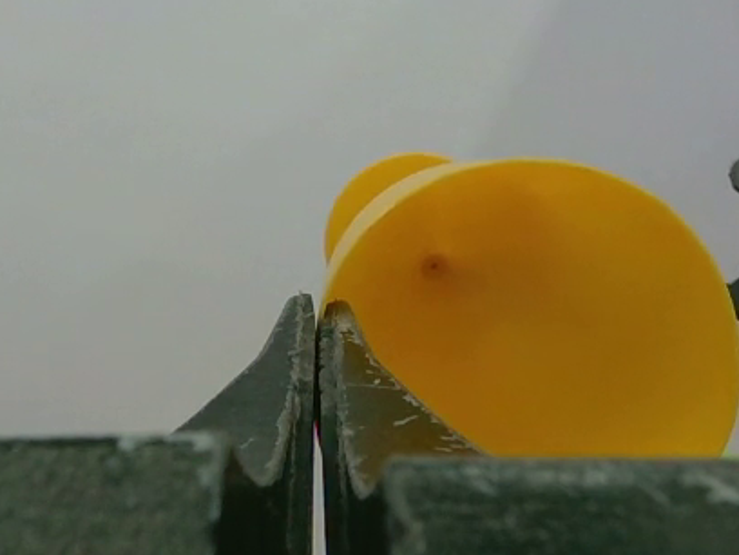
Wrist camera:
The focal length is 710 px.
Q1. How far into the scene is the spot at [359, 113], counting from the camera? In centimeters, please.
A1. 66.7 cm.

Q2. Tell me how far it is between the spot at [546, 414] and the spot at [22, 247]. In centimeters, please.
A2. 51.0 cm.

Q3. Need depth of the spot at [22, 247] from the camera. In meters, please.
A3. 0.568 m.

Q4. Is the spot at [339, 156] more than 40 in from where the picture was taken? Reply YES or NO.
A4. NO.

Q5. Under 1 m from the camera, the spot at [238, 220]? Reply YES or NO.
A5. YES.

